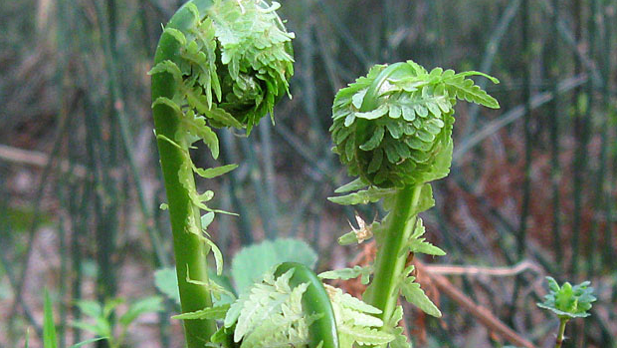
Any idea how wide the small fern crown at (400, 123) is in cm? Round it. 5 centimetres
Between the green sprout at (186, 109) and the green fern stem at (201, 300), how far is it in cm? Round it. Around 6 centimetres.
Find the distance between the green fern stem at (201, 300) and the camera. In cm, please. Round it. 31 centimetres.
